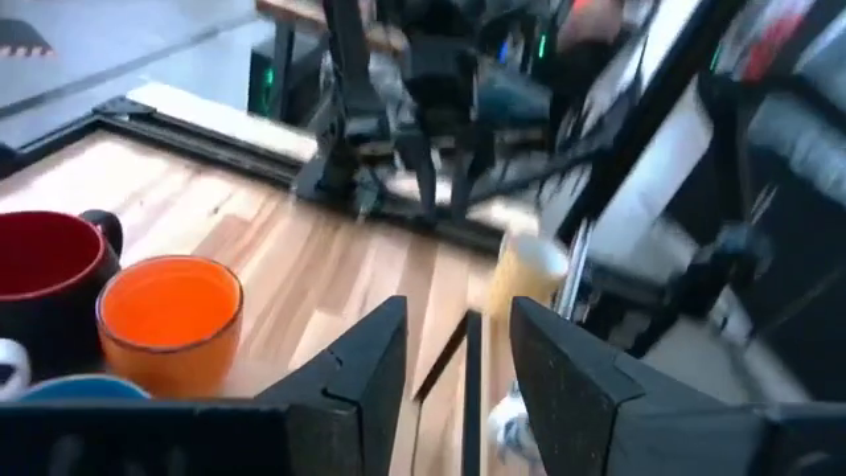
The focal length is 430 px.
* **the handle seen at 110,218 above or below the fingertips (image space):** above
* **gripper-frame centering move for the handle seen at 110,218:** left 10.9 inches, then down 1.9 inches
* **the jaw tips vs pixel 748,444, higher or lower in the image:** higher
